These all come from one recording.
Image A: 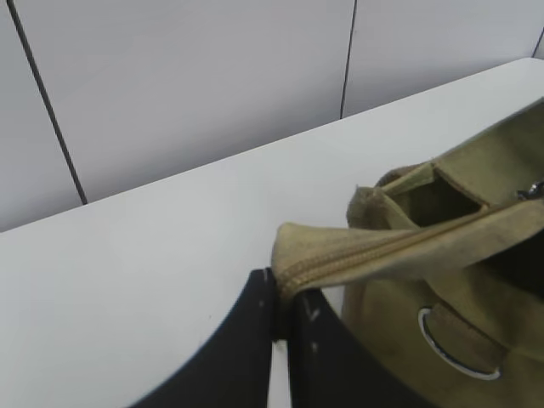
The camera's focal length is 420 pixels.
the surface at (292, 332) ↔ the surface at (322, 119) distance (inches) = 21
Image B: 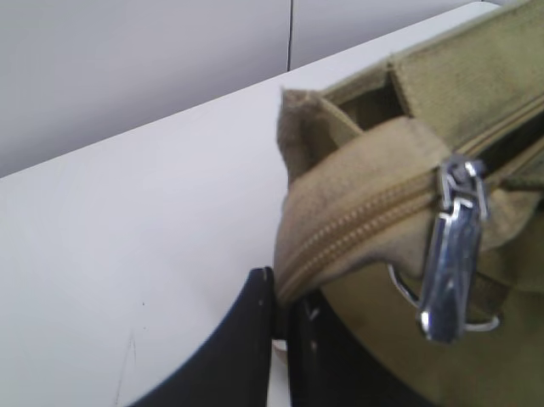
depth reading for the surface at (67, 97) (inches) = 16
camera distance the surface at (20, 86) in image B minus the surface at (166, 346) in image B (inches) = 4
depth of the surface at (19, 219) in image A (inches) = 17
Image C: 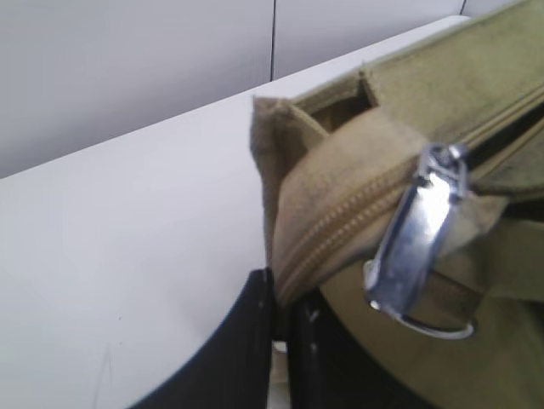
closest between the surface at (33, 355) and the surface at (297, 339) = surface at (297, 339)
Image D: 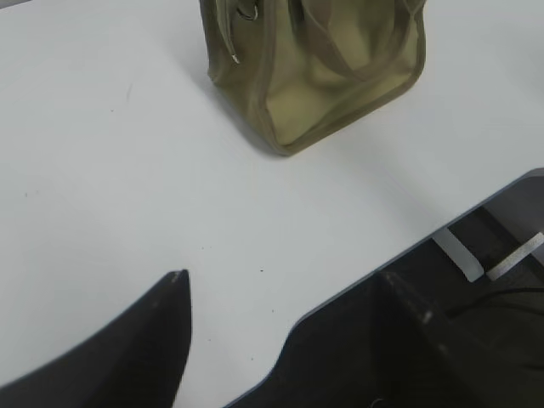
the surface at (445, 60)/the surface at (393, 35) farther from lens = surface at (445, 60)
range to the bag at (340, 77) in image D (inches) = 17
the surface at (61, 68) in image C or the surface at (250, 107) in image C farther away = surface at (250, 107) in image C
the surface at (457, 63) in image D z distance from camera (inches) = 21
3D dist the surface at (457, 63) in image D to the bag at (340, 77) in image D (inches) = 8
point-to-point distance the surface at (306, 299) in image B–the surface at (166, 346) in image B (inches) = 7
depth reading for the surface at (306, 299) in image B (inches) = 4
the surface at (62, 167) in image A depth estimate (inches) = 17
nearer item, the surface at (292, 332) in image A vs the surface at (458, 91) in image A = surface at (292, 332) in image A
